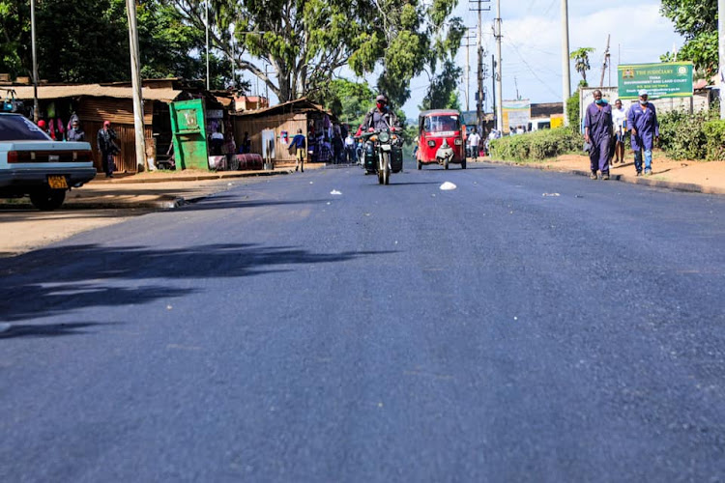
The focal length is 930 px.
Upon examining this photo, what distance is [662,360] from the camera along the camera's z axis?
4.52 m

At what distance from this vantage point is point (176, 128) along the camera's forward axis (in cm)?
3334

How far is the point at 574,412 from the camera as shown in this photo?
3717 mm

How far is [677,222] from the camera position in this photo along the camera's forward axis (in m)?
10.9

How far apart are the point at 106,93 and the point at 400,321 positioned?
30.2m

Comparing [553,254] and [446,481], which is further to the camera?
[553,254]

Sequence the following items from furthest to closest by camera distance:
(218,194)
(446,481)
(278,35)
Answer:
(278,35) → (218,194) → (446,481)

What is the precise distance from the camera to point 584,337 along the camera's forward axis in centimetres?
502

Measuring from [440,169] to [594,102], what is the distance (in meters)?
13.4

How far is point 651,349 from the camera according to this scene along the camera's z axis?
4.75 meters

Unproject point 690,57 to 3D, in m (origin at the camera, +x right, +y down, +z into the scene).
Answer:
(12.02, -6.75, 34.16)

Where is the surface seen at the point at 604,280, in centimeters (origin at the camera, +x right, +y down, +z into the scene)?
(177, 29, 680)

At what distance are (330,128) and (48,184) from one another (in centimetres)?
3943

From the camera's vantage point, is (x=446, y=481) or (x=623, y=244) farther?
(x=623, y=244)

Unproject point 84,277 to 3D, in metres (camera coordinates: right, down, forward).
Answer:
(-2.30, 0.30, 7.71)

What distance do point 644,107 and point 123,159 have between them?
2150 cm

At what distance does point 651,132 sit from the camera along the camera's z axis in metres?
21.5

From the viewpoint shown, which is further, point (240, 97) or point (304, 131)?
point (240, 97)

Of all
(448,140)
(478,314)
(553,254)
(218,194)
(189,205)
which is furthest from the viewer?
(448,140)

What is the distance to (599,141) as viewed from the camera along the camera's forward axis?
21.3 m

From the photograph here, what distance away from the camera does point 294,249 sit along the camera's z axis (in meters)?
9.02

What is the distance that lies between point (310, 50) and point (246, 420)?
47.3 meters

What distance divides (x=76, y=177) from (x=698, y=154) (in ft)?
53.0
